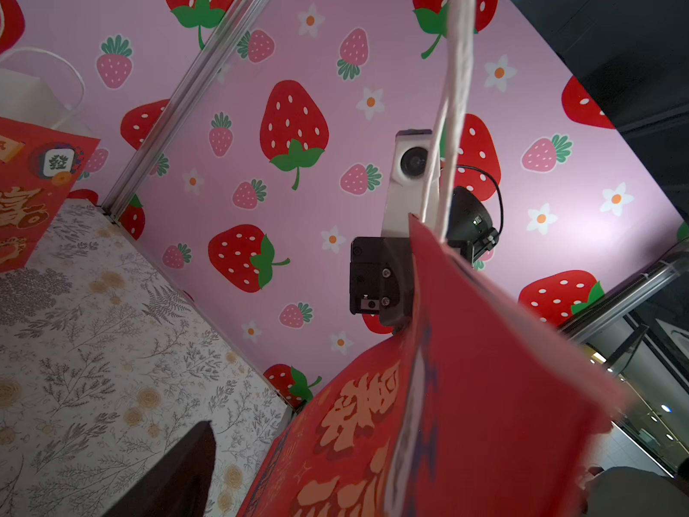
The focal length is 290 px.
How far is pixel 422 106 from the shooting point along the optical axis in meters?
0.61

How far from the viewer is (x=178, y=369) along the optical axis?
566mm

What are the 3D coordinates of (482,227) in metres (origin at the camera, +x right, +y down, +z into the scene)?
(0.144, -0.030, 0.306)

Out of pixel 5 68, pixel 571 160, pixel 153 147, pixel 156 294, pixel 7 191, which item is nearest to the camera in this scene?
pixel 7 191

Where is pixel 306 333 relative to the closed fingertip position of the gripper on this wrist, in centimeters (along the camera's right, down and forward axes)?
(-9.9, 13.1, 65.3)

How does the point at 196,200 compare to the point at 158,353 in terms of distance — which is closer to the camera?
the point at 158,353

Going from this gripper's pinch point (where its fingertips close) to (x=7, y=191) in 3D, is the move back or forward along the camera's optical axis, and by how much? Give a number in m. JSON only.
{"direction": "forward", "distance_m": 0.269}

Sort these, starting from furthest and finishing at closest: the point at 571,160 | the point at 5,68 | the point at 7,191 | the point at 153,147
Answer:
1. the point at 153,147
2. the point at 571,160
3. the point at 5,68
4. the point at 7,191

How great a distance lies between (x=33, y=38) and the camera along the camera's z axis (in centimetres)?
41.8

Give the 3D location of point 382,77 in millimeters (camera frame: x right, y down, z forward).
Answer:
(79, -353, 617)

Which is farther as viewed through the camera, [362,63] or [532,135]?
[362,63]

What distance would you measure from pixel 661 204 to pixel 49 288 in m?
1.13

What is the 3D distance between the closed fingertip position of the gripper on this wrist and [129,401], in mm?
533

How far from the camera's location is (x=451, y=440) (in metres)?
0.07

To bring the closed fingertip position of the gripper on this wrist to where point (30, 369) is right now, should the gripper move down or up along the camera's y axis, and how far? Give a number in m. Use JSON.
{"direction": "down", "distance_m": 0.093}

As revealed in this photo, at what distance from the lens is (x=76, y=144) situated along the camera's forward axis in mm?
394

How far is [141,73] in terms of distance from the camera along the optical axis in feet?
1.90

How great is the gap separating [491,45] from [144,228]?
0.90 m

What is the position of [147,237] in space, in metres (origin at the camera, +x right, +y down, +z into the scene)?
(-0.540, -0.053, 0.786)

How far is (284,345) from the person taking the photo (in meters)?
0.76

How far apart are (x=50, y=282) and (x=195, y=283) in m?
0.31

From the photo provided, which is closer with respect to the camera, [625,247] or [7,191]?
[7,191]

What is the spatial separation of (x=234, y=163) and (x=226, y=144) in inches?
1.82

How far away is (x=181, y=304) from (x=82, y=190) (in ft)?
1.10

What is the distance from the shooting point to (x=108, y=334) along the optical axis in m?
0.51

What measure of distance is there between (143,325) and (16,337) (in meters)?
0.18

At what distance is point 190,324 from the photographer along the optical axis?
2.190ft
